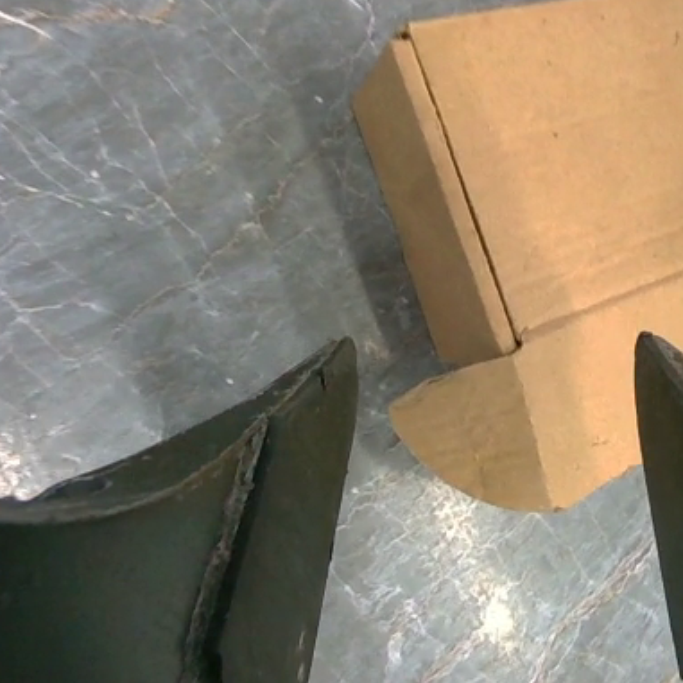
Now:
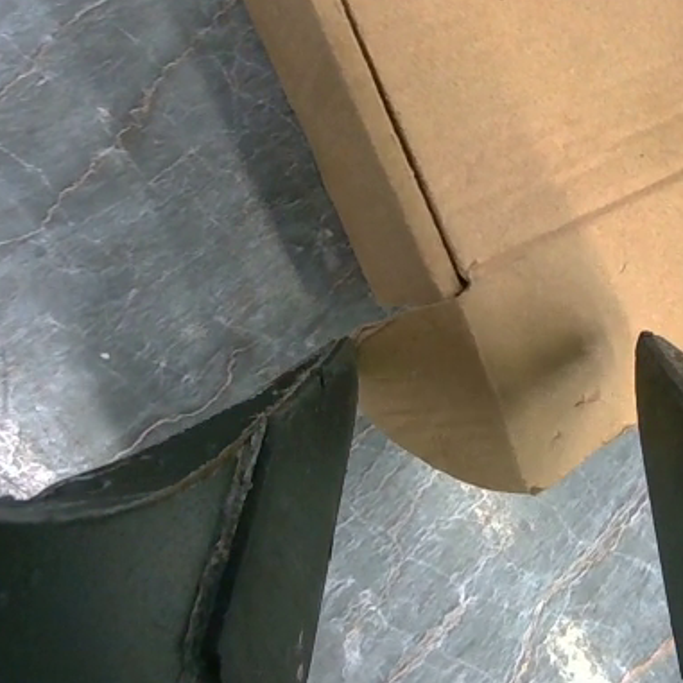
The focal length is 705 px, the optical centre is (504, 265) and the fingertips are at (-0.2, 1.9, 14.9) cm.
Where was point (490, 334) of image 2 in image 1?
[534, 383]
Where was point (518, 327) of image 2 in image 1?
[554, 380]
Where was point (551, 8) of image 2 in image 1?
[591, 143]
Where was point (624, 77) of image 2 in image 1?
[643, 196]
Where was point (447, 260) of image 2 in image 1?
[507, 325]
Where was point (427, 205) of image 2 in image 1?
[495, 282]
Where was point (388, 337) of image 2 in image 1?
[450, 388]
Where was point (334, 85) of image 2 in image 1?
[432, 192]
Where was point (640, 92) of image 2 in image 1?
[655, 208]
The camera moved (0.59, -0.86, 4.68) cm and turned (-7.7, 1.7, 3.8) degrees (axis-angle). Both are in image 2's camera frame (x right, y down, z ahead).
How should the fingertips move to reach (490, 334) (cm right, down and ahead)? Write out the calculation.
Same point in image 1: (534, 383)
Lens distortion: small
Corrected for the turn = (534, 383) rotated by (7.7, -1.7, -3.8) degrees = (517, 286)
Shift in y = 286 - 334 = -48 px
Pixels from centre = 286 - 265 = 21 px
Depth = (focal length * move down - pixels from centre * move ahead) / shift = (705 * (-0.86) - 21 * 4.68) / (-48) = (-606.3 - 98.28) / (-48) = -704.58 / (-48) = 14.7 cm
Right of the camera = (x - centre x) * depth / focal length = (490 - 504) * 14.7 / 705 = -0.3 cm
Down from the camera = (y - centre y) * depth / focal length = (334 - 265) * 14.7 / 705 = 1.4 cm
Offset = (right, down, depth) - fingertips = (-0.3, 1.4, 14.7) - (-0.2, 1.9, 14.9) = (-0.1, -0.5, -0.2) cm
Between the fingers? yes
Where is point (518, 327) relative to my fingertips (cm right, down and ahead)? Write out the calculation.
Same point in image 1: (554, 380)
Lens distortion: small
Corrected for the turn = (554, 380) rotated by (7.7, -1.7, -3.8) degrees = (537, 281)
Shift in y = 281 - 327 = -46 px
Pixels from centre = 281 - 265 = 16 px
Depth = (focal length * move down - pixels from centre * move ahead) / shift = (705 * (-0.86) - 16 * 4.68) / (-46) = (-606.3 - 74.88) / (-46) = -681.18 / (-46) = 14.8 cm
Right of the camera = (x - centre x) * depth / focal length = (518 - 504) * 14.8 / 705 = 0.3 cm
Down from the camera = (y - centre y) * depth / focal length = (327 - 265) * 14.8 / 705 = 1.3 cm
Offset = (right, down, depth) - fingertips = (0.3, 1.3, 14.8) - (-0.2, 1.9, 14.9) = (0.5, -0.6, -0.1) cm
Between the fingers? yes
